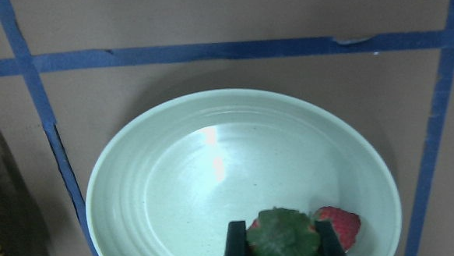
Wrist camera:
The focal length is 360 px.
> To line the tool tip up with the mint-green plate seen at (210, 158), do you move up or down in the image? Reply in plain English.
From the wrist cam's viewpoint, getting the tool on the mint-green plate seen at (210, 158) means going up.
> Please estimate how far the mint-green plate seen at (210, 158) lies ahead of the gripper tips along its pointing axis. Reply in plain English.
The forward distance from the fingertips along the tool axis to the mint-green plate seen at (210, 158) is 0.072 metres.
> Give the lateral move that would center the gripper on the mint-green plate seen at (210, 158). Reply in plain English.
The horizontal offset in the image from the tool tip to the mint-green plate seen at (210, 158) is 0.041 metres left.
